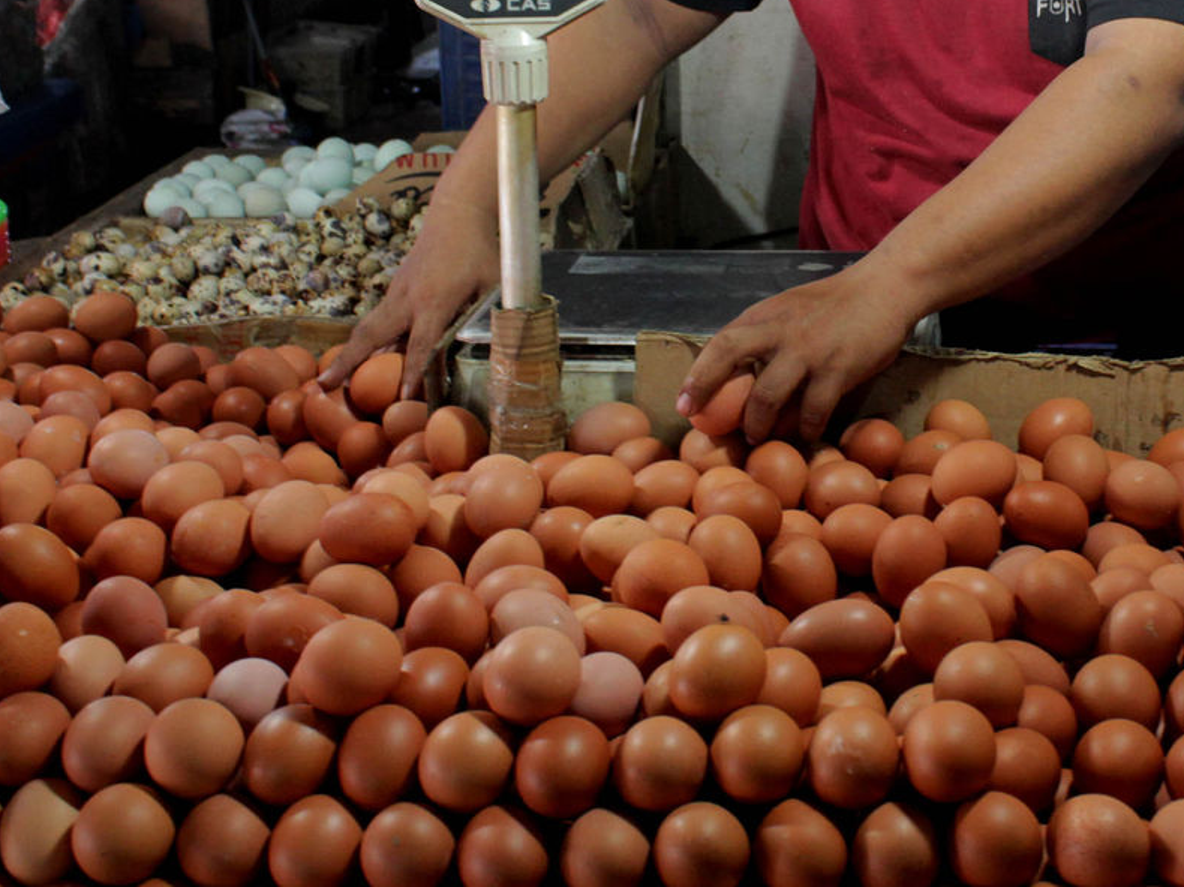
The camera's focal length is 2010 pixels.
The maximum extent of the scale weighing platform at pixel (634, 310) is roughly 0.33 metres.
